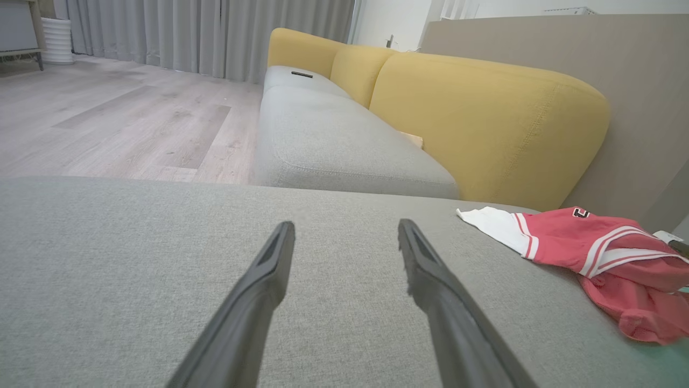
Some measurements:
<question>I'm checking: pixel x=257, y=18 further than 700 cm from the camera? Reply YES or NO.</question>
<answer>NO</answer>
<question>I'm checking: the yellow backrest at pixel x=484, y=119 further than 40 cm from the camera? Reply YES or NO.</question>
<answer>YES</answer>
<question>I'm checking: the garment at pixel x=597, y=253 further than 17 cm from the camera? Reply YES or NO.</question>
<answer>YES</answer>
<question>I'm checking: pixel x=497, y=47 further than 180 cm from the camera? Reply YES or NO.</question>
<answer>NO</answer>
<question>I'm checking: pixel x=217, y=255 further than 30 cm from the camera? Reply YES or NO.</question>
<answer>NO</answer>
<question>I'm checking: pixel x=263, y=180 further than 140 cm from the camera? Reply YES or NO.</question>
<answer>NO</answer>
